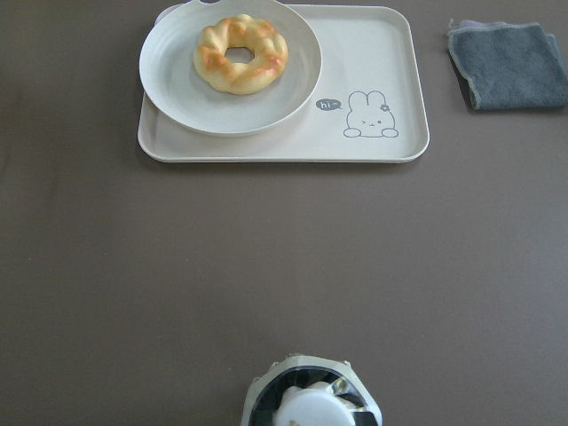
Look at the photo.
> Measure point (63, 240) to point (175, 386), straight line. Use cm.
Around 17.6 centimeters, point to point.
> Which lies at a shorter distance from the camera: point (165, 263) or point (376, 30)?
That would be point (165, 263).
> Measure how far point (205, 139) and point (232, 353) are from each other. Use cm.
The distance is about 21.9 centimeters.
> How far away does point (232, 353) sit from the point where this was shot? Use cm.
It's 35.6 centimeters away.
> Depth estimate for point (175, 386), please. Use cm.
Its depth is about 34.4 centimeters.
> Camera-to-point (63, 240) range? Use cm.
About 39.3 centimeters from the camera.
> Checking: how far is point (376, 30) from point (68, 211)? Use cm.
I'd say 40.9 centimeters.
